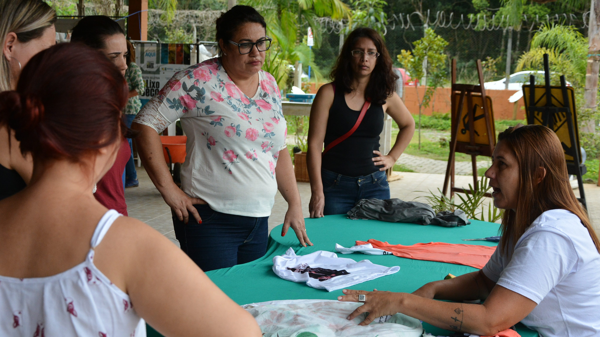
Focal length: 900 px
**Can u tell how long the black eyeglasses at (250, 45) is
A. 0.07m
B. 0.21m
C. 0.15m
D. 0.10m**
C.

**How wide does the woman with floral print shirt at (224, 149) measure?
A. 0.53m
B. 0.33m**
A.

**dist the black eyeglasses at (250, 45) to the woman with dark hair in background at (115, 53)?
A. 0.47m
B. 1.05m
C. 0.70m
D. 0.31m**
A.

**Give me the depth of the black eyeglasses at (250, 45).
A. 3.11m
B. 4.86m
C. 1.27m
D. 1.99m**
A.

